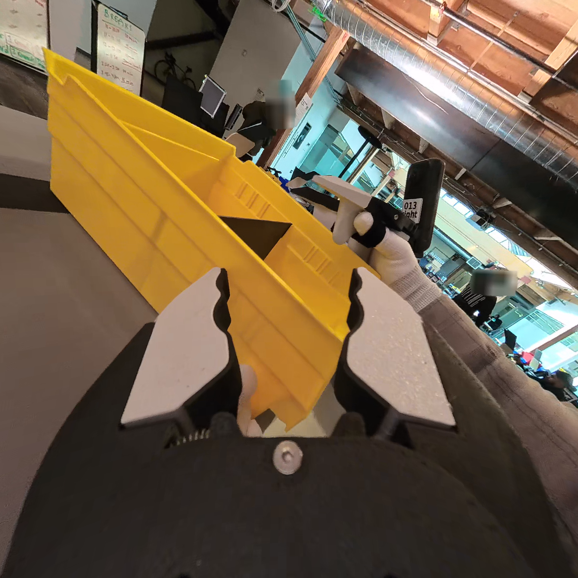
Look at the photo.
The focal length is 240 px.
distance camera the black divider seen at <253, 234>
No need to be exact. Its depth is about 10 inches.
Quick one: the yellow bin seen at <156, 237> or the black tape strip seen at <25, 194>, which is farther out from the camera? The black tape strip is the more distant one.
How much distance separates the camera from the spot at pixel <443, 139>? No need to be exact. Depth: 128 inches.
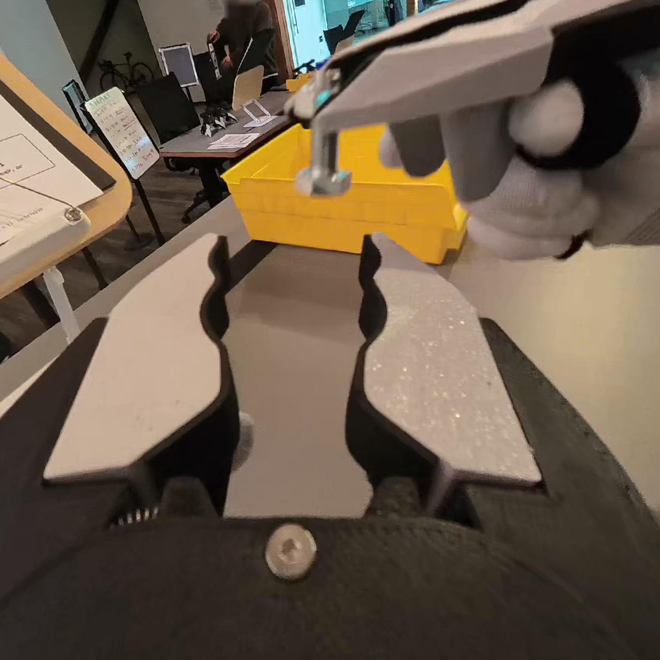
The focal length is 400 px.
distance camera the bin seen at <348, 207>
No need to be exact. Its depth is about 17 inches.
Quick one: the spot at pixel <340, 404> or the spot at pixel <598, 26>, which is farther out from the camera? The spot at pixel <340, 404> is the more distant one.
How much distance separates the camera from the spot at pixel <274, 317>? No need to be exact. Depth: 17 inches.
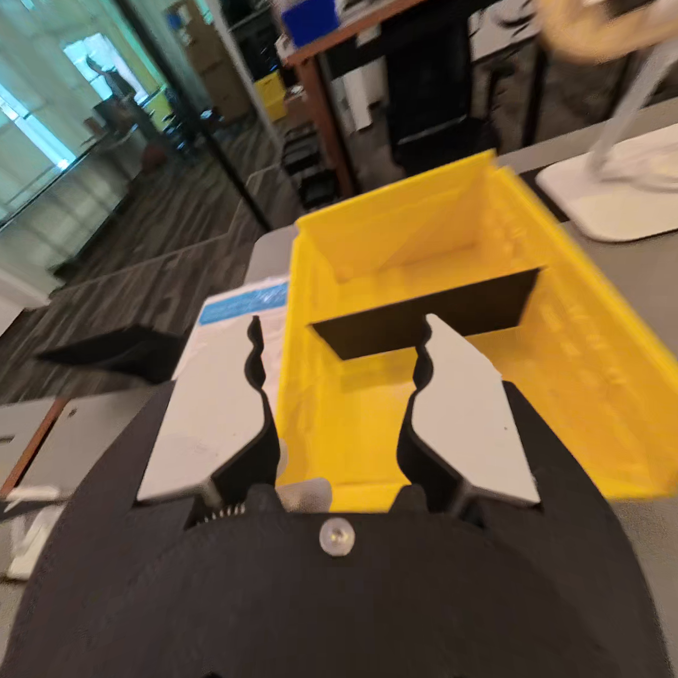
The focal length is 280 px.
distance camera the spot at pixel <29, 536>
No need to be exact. Its depth is about 35 inches.
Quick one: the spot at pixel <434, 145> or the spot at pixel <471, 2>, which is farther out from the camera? The spot at pixel <434, 145> is the more distant one.
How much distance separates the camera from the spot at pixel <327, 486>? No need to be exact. Depth: 7 inches.
